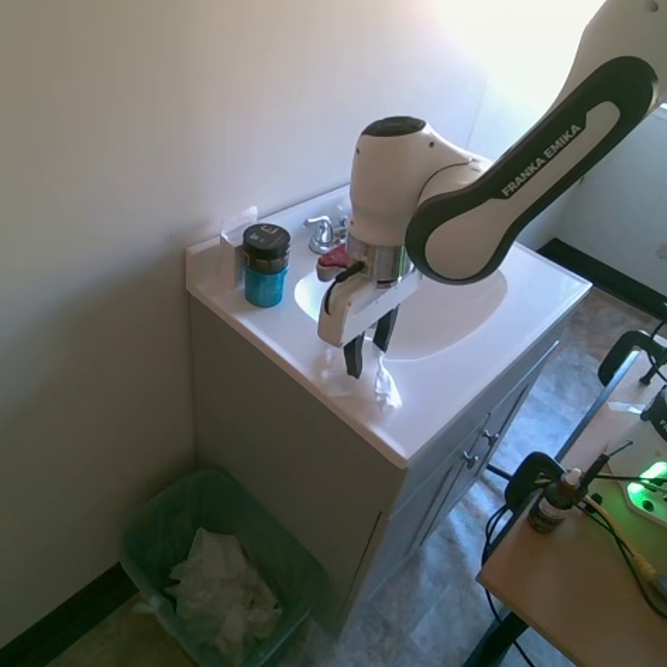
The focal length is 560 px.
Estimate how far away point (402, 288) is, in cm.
75.9
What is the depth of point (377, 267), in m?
0.668
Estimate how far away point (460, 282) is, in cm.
56.6
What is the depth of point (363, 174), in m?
0.613
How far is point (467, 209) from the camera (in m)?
0.522
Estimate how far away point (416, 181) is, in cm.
61.1
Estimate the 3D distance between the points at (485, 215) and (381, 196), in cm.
13.4
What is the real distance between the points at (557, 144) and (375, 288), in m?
0.278
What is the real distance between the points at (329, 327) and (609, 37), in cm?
39.8
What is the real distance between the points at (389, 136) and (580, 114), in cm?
18.7
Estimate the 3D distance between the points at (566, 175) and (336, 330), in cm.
30.2
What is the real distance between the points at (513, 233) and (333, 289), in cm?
21.3
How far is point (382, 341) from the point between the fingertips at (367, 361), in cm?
3.7
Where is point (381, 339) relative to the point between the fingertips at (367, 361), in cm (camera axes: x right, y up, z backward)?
2.1, 3.3, -0.3
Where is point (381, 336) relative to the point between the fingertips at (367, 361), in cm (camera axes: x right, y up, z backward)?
2.1, 3.7, 0.0
